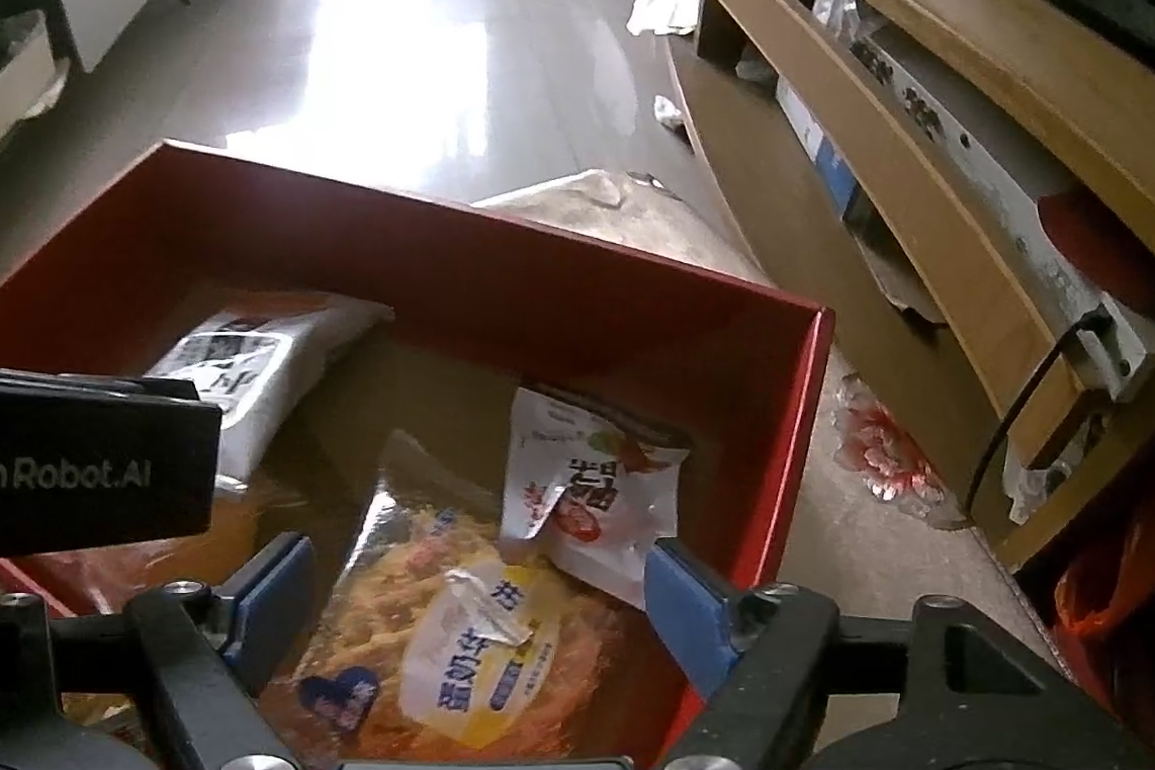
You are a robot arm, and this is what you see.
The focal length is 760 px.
Operator: In top-left-origin pixel coordinates, would checking whether the y of the yellow packet at (467, 647) exceeds the y of the small white-and-red packet at (589, 495) return true?
Options: no | yes
Robot: yes
Operator: If the image were displayed upside down on a monitor, which of the small white-and-red packet at (589, 495) or the yellow packet at (467, 647) would a viewer see further down the screen?
Options: the small white-and-red packet | the yellow packet
Robot: the small white-and-red packet
